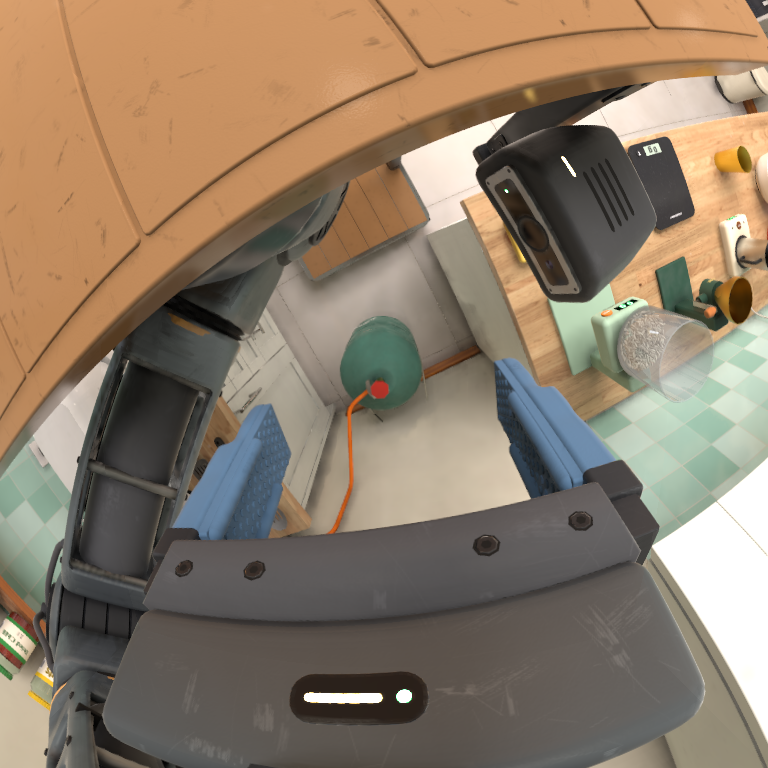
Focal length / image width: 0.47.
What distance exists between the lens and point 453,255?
1.13 metres

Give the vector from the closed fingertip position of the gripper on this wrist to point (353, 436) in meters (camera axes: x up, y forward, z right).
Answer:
(-0.208, 1.343, -0.128)

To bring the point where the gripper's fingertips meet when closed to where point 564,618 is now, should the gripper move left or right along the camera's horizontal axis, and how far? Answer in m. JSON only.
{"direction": "right", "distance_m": 0.025}

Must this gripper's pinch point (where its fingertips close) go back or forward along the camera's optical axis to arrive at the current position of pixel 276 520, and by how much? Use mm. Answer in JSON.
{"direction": "forward", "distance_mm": 804}

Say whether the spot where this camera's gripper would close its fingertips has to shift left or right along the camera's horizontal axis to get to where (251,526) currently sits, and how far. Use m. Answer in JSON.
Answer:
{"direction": "left", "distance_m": 0.045}

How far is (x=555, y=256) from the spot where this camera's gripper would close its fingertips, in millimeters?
125

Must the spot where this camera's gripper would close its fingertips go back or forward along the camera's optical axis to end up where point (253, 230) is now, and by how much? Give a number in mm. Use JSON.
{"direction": "back", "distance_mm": 50}

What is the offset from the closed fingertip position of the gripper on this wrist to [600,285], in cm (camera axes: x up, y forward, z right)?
(6.5, 1.5, 11.8)

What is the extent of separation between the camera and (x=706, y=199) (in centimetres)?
61.0

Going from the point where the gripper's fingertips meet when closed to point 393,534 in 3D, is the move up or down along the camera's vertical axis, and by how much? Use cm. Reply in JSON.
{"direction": "down", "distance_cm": 1.6}

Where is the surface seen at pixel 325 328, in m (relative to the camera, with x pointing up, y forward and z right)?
(0.264, 1.688, -0.278)

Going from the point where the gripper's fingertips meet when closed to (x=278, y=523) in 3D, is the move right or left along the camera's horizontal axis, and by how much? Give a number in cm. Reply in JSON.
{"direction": "left", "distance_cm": 30.5}

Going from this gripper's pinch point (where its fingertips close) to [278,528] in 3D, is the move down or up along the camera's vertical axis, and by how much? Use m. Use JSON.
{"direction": "down", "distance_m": 0.406}

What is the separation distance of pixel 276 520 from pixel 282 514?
35 millimetres

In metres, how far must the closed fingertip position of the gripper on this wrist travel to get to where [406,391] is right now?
1.14

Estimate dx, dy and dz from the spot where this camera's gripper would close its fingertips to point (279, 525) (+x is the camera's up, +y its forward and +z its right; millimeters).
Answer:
(-397, 804, -302)

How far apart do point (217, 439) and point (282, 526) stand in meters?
0.32

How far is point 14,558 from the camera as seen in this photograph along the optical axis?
0.51 meters

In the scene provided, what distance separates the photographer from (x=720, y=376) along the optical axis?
64.9 cm

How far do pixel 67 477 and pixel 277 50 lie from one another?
2.934ft
